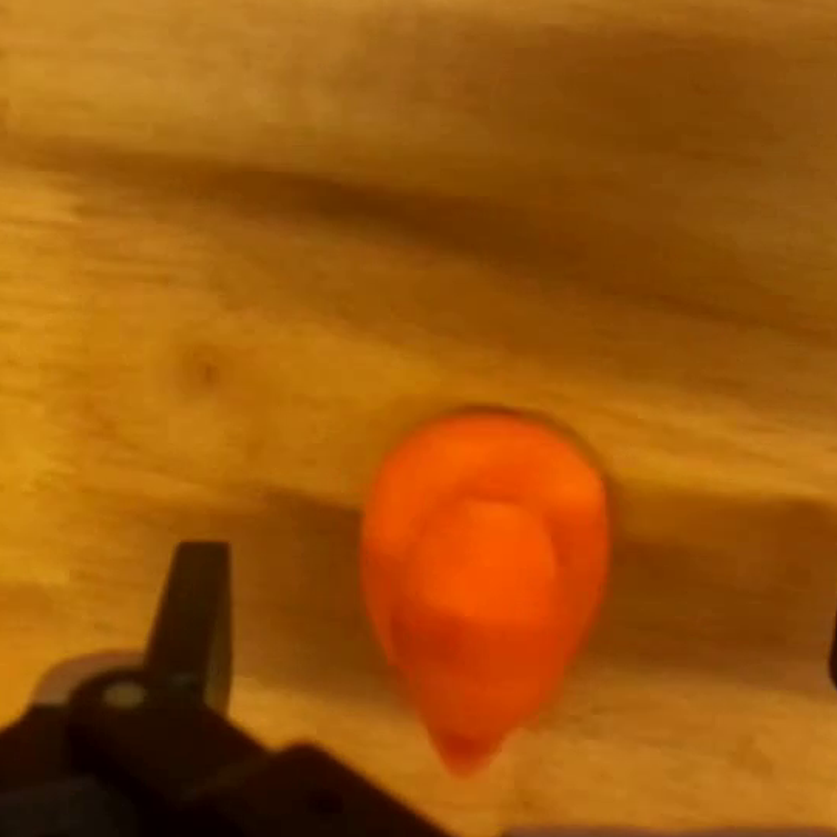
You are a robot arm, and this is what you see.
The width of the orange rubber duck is 3.5 centimeters.
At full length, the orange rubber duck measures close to 5.3 centimeters.
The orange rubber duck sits 15.5 centimeters from the camera.
